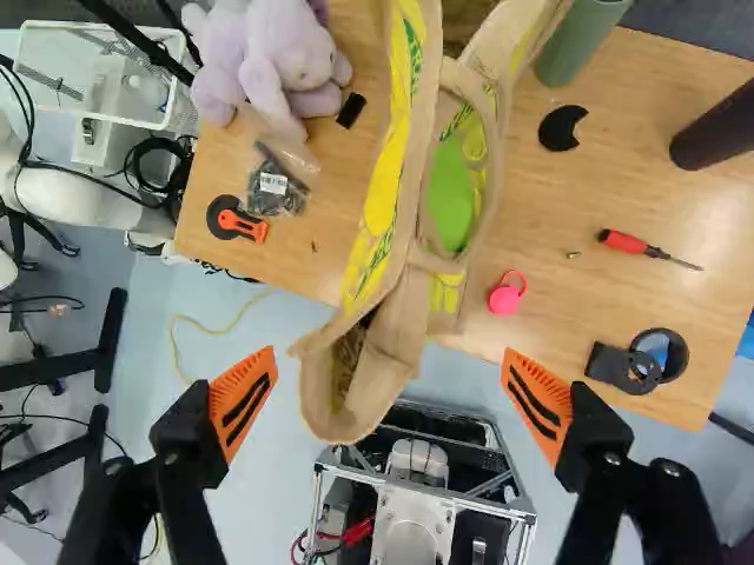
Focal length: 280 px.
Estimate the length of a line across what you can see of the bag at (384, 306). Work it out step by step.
Physical size ≈ 31.7 cm
Endpoints: (348, 442), (452, 59)
Size in the image = √((452 − 348)² + (442 − 59)²) = 397 px
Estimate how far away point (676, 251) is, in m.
0.456
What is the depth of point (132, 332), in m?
1.402
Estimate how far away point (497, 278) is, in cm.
50.0
